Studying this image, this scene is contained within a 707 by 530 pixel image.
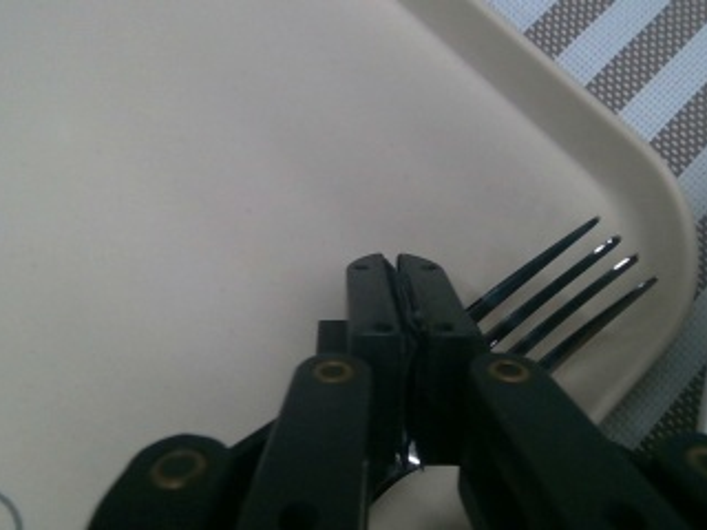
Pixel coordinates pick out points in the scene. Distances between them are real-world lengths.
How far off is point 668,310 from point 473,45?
8.1 cm

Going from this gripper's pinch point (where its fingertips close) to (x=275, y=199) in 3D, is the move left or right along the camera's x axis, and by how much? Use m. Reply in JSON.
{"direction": "left", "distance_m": 0.028}

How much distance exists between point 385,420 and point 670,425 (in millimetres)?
84

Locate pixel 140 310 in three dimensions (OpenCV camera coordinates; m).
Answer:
(-0.052, 0.011, 0.116)

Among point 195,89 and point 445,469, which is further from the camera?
point 195,89

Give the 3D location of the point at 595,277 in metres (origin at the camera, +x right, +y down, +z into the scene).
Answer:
(0.060, 0.003, 0.119)

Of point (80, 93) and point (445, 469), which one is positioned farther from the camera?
point (80, 93)

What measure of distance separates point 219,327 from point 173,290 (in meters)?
0.015

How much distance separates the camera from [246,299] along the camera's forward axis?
0.117m

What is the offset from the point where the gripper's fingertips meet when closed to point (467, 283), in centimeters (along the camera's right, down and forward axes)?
(2.1, -0.2, 0.7)

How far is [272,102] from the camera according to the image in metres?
0.128

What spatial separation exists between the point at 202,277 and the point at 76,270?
0.102ft

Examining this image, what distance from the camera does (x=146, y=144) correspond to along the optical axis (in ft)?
0.409

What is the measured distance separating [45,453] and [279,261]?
6.9 cm

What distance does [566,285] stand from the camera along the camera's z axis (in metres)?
0.119

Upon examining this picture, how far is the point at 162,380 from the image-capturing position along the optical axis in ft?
0.370

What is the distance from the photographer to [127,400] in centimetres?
11.2

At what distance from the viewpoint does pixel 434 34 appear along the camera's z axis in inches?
5.18

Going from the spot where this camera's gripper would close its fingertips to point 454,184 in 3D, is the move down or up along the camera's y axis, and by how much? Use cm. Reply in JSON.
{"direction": "up", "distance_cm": 2.7}

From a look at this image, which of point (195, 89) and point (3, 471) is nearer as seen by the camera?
point (3, 471)

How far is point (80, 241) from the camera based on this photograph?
0.119 metres

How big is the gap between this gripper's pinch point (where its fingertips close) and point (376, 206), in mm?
24

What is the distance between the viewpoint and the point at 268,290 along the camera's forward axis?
118mm

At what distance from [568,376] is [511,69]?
78 mm

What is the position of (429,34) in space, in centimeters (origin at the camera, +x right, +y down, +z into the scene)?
(2.1, -6.4, 13.2)
